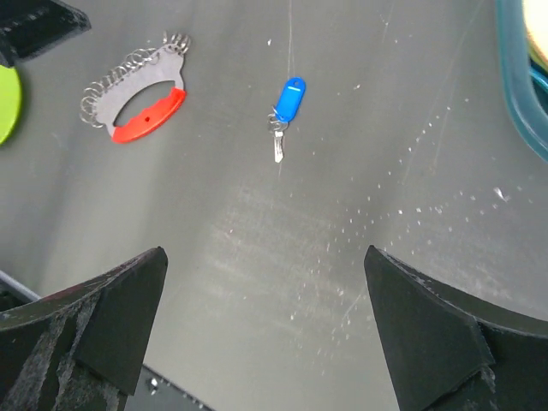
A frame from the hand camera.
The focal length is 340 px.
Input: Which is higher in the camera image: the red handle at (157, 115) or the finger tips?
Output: the red handle at (157, 115)
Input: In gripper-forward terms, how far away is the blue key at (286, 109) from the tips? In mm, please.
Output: 226
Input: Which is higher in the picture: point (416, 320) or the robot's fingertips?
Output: the robot's fingertips
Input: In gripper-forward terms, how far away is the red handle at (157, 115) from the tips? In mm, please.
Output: 270
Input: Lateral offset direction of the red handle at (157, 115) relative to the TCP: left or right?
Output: left
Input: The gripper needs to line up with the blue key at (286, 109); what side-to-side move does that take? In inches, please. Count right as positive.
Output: +0.7
